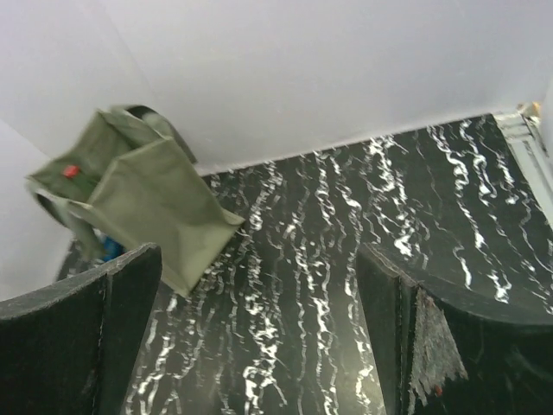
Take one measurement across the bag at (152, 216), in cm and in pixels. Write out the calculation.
Physical size ~ 35.8 cm
Endpoints: (79, 139), (204, 271)
Size in the image = sqrt((204 - 79)**2 + (271 - 139)**2) = 182 px
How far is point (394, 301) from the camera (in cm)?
10.6
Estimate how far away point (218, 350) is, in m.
0.628
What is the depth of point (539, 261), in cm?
53.5
